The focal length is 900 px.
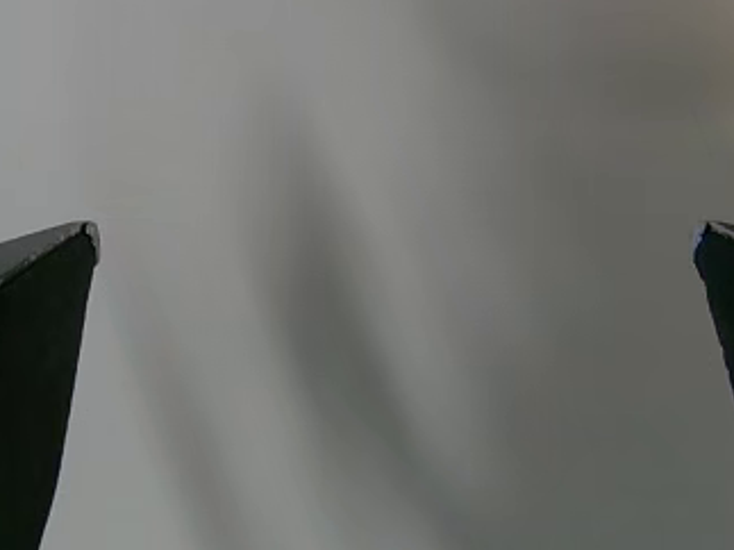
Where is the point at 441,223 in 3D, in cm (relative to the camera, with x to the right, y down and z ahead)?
(1.5, -1.0, 18.1)

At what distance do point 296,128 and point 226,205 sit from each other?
0.93 inches

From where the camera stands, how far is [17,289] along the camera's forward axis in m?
0.078

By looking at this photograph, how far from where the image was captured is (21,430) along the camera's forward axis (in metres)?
0.078

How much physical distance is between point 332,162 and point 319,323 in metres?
0.035

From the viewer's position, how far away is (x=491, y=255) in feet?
0.578

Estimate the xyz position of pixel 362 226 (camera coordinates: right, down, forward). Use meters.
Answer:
(-0.001, -0.010, 0.188)

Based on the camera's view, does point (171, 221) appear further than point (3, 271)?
Yes

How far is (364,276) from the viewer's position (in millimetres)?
186

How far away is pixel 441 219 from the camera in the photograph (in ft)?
0.596

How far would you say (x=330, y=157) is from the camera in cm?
19.3

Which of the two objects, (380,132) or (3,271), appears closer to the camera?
(3,271)

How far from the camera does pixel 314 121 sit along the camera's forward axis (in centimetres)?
19.6

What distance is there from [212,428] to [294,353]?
24 mm

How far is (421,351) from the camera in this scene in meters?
0.179

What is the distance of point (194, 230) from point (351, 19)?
5.9cm

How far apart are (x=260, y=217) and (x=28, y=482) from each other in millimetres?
121

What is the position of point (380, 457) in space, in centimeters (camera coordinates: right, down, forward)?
(0.2, 3.5, 17.9)

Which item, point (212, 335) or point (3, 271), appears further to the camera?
point (212, 335)

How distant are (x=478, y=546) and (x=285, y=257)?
2.75 inches

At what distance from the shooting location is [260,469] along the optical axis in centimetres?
18.7
